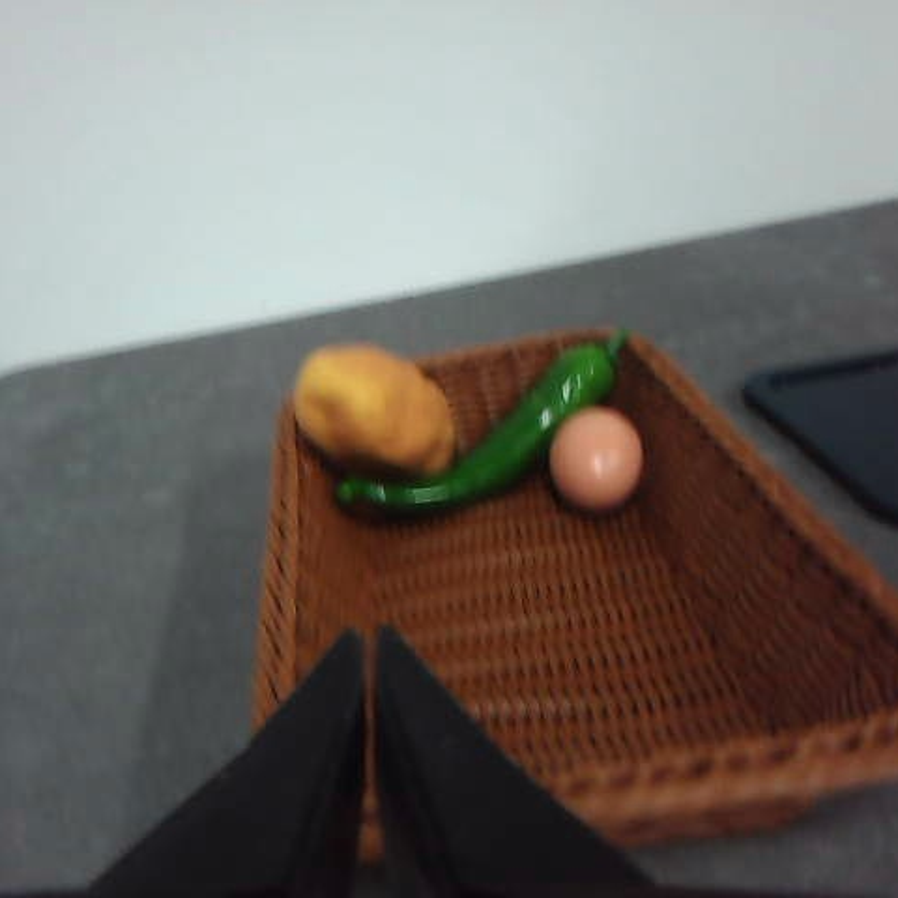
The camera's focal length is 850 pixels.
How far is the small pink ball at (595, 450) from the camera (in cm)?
41.3
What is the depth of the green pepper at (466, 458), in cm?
42.8
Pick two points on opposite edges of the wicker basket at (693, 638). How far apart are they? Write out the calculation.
Real size ~ 20.1 cm
Opposite edges: (264, 589), (891, 589)
Apparent size = 891 - 264 = 627 px
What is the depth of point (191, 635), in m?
0.39
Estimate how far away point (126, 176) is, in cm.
66.1
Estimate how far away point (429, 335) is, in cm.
65.1
